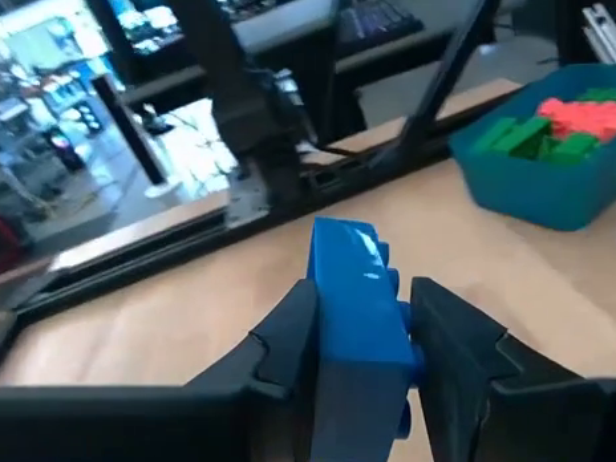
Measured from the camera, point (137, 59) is 82.2 centimetres away.
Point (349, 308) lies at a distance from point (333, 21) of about 77.5 centimetres.
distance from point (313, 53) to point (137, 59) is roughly 33.9 centimetres
